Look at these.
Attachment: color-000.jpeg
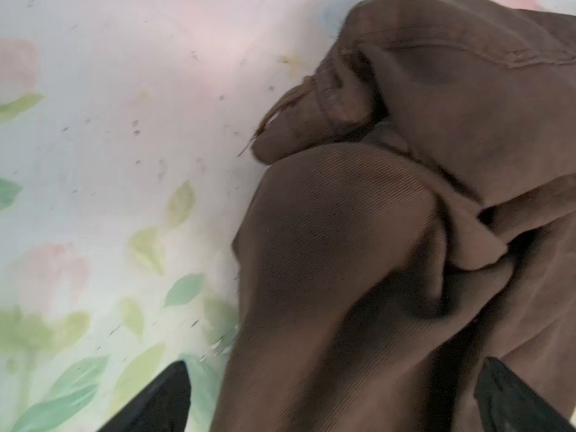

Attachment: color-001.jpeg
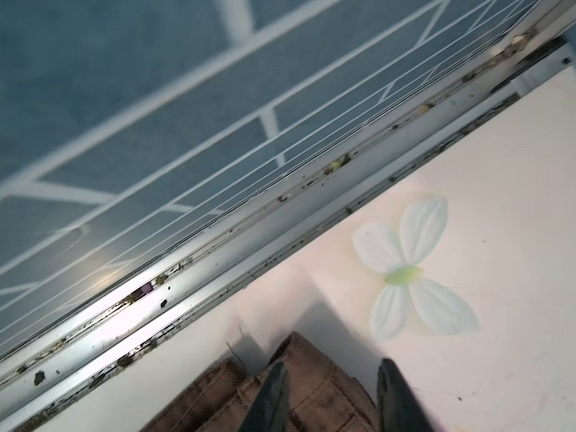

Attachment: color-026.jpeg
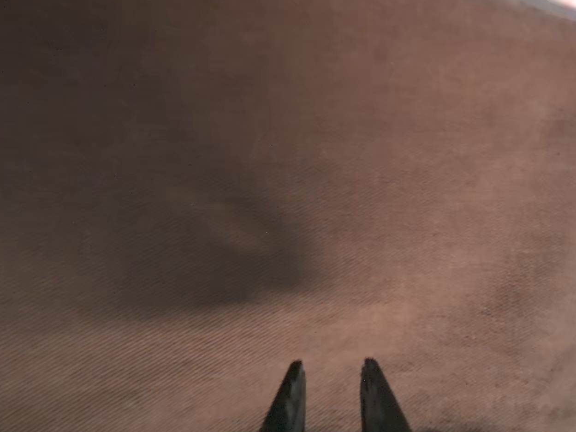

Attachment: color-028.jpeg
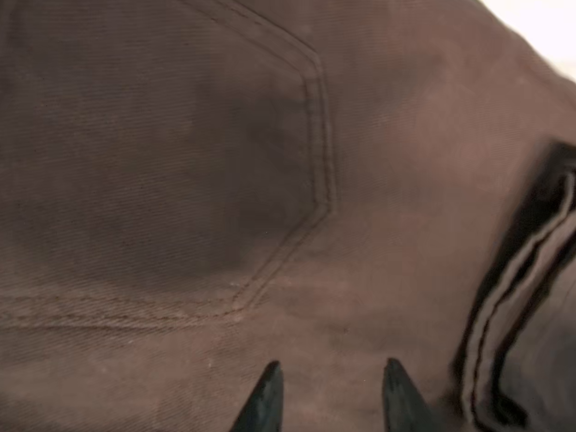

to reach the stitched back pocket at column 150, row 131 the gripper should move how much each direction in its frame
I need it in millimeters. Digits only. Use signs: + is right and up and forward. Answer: [-71, +52, +59]
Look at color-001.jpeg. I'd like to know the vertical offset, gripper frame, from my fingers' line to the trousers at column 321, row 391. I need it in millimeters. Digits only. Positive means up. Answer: -128
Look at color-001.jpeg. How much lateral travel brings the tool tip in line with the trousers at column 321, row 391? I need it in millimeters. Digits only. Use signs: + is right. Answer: -6
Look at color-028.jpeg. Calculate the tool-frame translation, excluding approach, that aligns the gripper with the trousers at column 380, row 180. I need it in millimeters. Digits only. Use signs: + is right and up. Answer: [+26, +22]
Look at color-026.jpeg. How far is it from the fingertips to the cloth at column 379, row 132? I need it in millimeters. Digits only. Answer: 80
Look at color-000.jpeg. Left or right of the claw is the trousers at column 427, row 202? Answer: right
